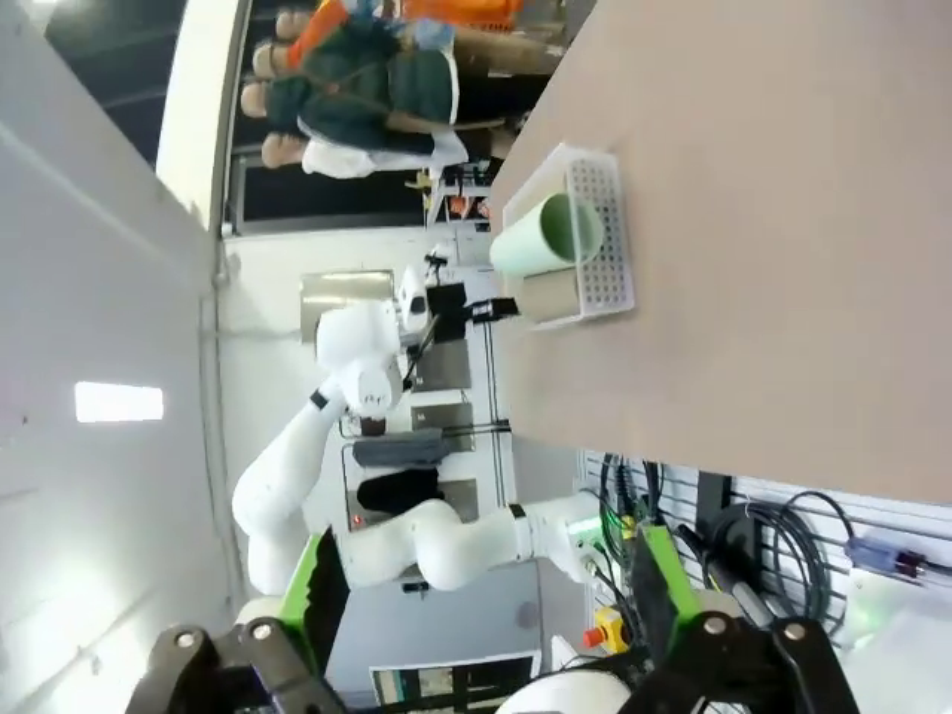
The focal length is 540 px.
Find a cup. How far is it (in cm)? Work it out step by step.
Pixel: (537, 244)
Edge pixels: (534, 207), (556, 270)
Span in pixels = sqrt((556 - 534)^2 + (270 - 207)^2) = 67 px
Actual span: about 7.7 cm
Distance from the camera = focal length * actual span / span in pixels = 540 * 7.7 / 67 = 62.1 cm
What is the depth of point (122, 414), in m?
2.49
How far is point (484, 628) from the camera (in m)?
4.00
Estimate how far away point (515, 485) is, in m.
4.44
